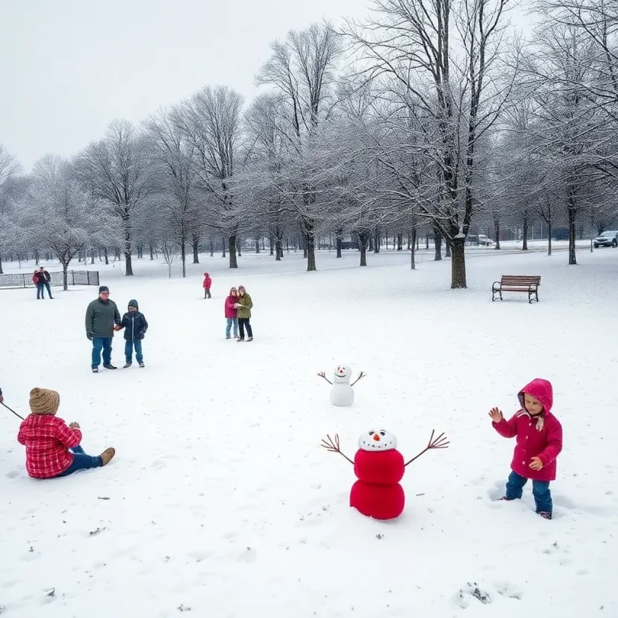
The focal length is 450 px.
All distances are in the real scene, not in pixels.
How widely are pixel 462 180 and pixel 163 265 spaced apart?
38.9 metres

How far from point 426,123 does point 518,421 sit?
657 inches

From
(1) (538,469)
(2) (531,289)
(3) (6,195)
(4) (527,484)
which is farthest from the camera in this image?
(3) (6,195)

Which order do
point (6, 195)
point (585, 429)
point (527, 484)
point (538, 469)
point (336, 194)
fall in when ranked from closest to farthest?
point (538, 469), point (527, 484), point (585, 429), point (336, 194), point (6, 195)

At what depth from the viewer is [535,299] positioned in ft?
52.9

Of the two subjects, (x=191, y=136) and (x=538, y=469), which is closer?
(x=538, y=469)

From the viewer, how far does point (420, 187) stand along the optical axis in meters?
18.0

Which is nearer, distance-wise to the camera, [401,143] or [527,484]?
[527,484]

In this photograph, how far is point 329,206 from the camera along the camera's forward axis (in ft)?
73.2

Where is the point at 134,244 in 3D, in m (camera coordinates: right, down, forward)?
(-15.69, -5.79, 40.78)

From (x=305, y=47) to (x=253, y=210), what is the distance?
1259 cm

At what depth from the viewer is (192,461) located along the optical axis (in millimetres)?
5379

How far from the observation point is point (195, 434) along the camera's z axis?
6148 mm

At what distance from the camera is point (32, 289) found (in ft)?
93.8

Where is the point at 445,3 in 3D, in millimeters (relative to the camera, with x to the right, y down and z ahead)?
(5633, -12653, 18734)

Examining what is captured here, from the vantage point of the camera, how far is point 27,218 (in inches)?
1385

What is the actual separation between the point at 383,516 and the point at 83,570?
2510 millimetres

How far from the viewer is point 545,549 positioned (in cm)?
368

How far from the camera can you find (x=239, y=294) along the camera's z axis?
12133 millimetres

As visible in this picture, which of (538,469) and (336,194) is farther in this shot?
(336,194)

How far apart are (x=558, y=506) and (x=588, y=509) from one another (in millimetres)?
242

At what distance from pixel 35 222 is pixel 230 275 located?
1402 centimetres

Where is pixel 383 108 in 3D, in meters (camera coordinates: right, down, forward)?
(3.33, -8.96, 20.22)
